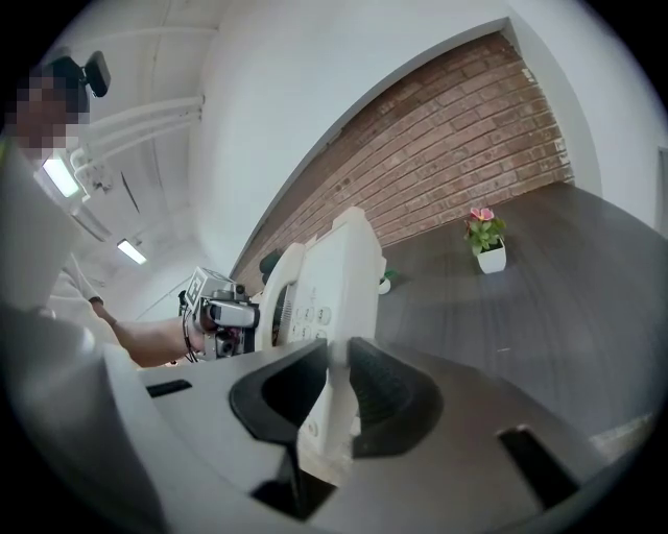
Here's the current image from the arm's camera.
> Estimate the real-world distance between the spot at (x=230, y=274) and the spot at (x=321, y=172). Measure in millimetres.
3341
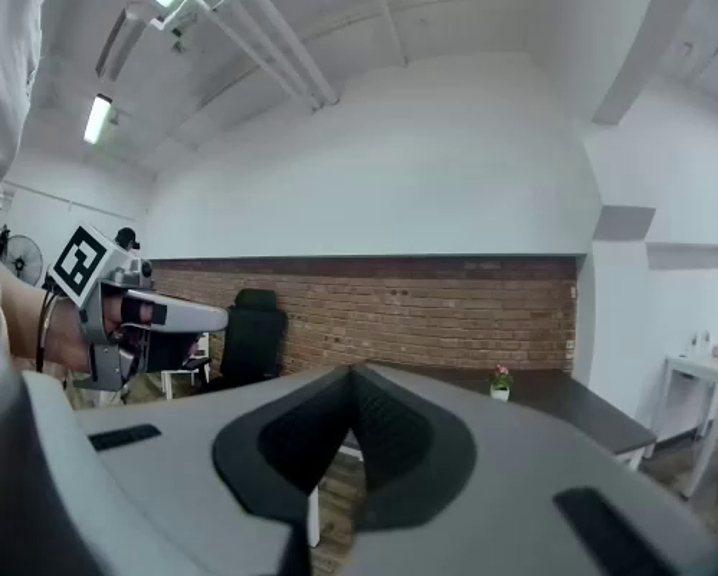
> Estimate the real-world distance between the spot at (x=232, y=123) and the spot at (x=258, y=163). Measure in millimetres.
1049
